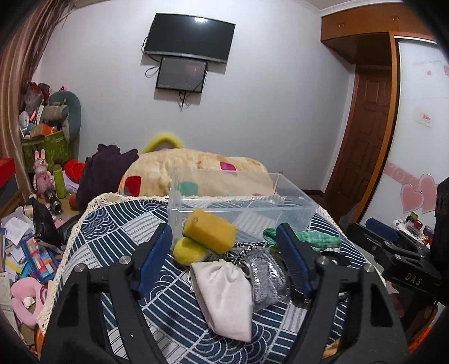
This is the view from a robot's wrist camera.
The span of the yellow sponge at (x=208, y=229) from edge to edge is 4.1 centimetres.
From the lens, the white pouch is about 16.0 centimetres away.
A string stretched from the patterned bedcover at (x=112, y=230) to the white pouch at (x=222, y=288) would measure 21.4 centimetres.
